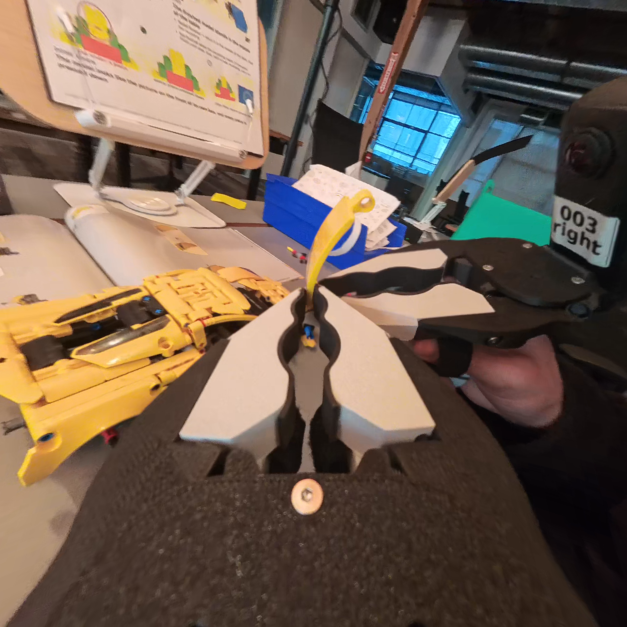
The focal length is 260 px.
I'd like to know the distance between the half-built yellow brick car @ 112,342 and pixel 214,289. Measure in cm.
8.3 centimetres

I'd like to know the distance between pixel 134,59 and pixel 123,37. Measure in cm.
2.0 centimetres

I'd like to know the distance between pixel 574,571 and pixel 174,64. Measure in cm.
64.1 centimetres

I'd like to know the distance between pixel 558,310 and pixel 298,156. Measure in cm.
562.5 centimetres

